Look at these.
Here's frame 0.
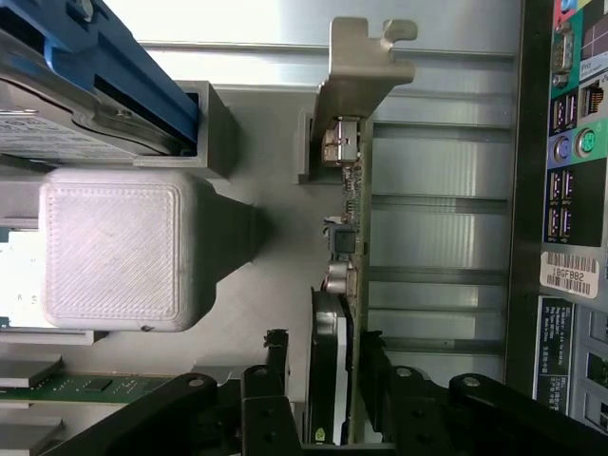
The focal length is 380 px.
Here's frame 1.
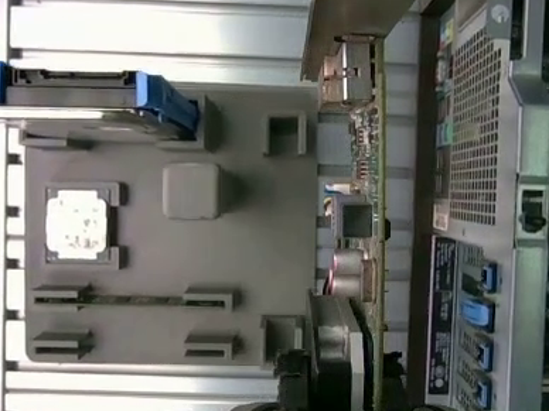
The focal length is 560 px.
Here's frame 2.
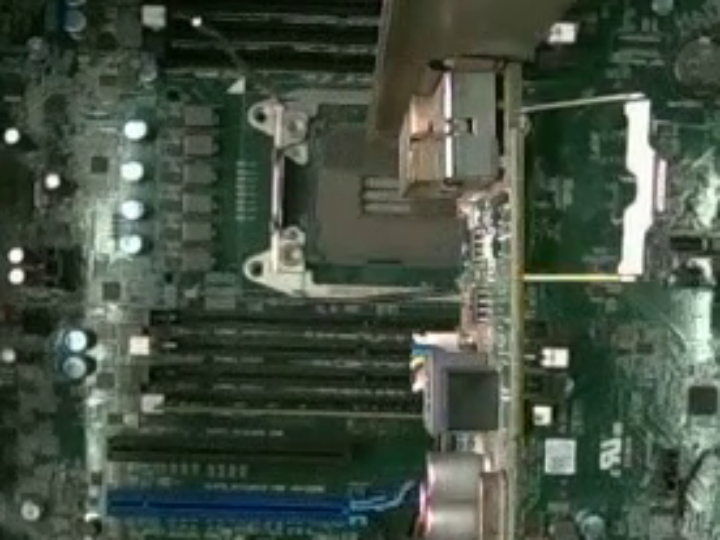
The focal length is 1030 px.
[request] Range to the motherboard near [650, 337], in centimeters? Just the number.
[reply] 38.1
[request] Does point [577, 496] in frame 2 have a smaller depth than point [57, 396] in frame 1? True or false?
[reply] true
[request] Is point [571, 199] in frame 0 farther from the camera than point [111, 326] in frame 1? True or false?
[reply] false
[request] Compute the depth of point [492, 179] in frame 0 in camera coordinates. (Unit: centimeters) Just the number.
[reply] 20.5
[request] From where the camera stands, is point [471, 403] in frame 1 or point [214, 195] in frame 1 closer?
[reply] point [214, 195] in frame 1
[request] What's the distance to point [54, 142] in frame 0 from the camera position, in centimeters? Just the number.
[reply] 14.0
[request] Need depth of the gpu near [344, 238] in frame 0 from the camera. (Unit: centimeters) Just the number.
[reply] 12.9
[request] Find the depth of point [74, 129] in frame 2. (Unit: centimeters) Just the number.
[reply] 38.5
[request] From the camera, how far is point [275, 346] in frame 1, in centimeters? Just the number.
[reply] 41.4
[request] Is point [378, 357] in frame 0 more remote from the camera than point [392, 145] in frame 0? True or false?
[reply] false
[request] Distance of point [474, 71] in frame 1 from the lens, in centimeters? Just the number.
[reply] 32.0
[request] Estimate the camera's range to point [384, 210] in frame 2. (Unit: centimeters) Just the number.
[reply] 38.2
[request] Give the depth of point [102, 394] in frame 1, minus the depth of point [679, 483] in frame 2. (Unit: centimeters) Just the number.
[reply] 6.2
